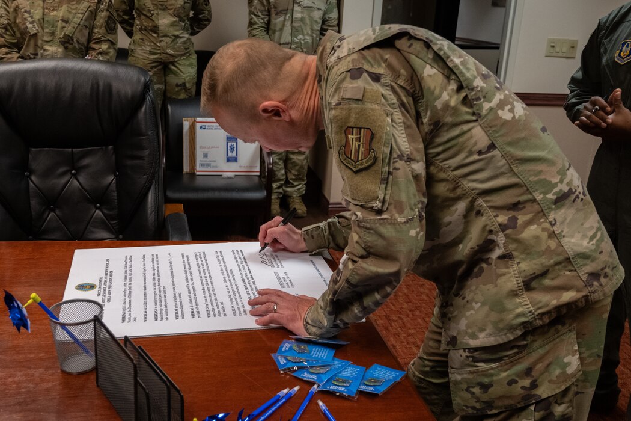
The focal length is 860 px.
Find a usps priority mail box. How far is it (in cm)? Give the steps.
Location: (223, 151)
Opposite edges: (195, 137), (259, 170)
Size in pixels = sqrt((259 - 195)**2 + (170 - 137)**2) = 72 px
True size ~ 29.0 cm
Depth = focal length * true size / size in pixels = 860 * 29.0 / 72 = 346.4 cm
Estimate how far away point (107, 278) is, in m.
1.584
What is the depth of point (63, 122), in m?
2.066
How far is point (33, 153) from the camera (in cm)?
207.6
